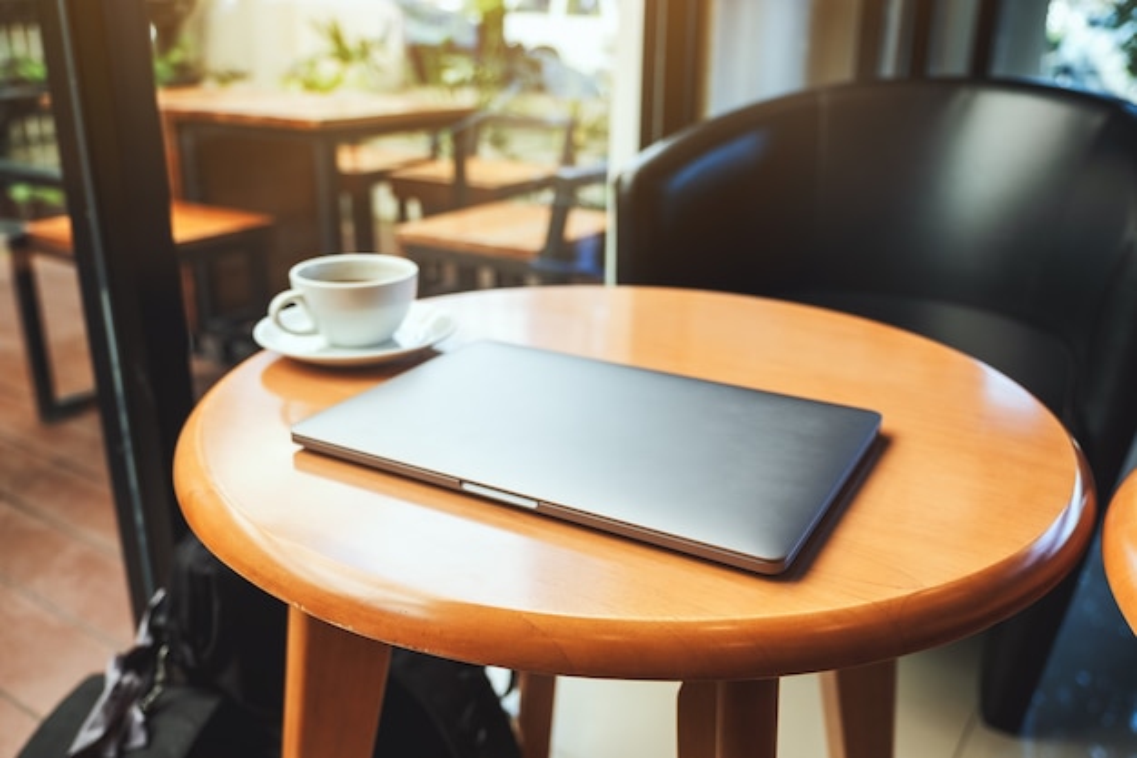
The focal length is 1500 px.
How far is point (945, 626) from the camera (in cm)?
86.0
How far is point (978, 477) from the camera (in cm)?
98.1
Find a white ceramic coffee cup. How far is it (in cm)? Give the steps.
Pixel: (347, 297)
Opposite edges: (269, 309), (416, 288)
Size in pixels = sqrt((416 - 269)^2 + (309 - 288)^2) = 148 px
Real size ≈ 11.0 cm
Distance from the camera = focal length * real size / size in pixels = 1500 * 11.0 / 148 = 111.5 cm
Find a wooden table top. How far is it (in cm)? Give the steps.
Pixel: (632, 598)
Opposite edges: (182, 504), (1090, 497)
Size in pixels = sqrt((1090 - 182)^2 + (504 - 497)^2) = 908 px
Real size ≈ 55.1 cm
Distance from the camera = focal length * real size / size in pixels = 1500 * 55.1 / 908 = 91.0 cm
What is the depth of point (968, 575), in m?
0.88
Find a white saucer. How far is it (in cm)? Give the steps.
Pixel: (382, 353)
Opposite edges: (258, 344), (453, 333)
Size in pixels = sqrt((453 - 258)^2 + (344 - 333)^2) = 195 px
Real size ≈ 14.9 cm
Distance from the camera = focal length * real size / size in pixels = 1500 * 14.9 / 195 = 114.6 cm
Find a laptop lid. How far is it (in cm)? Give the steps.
Pixel: (609, 446)
Opposite edges: (298, 424), (849, 484)
Size in pixels = sqrt((849 - 298)^2 + (484 - 424)^2) = 554 px
Real size ≈ 35.6 cm
Distance from the camera = focal length * real size / size in pixels = 1500 * 35.6 / 554 = 96.4 cm
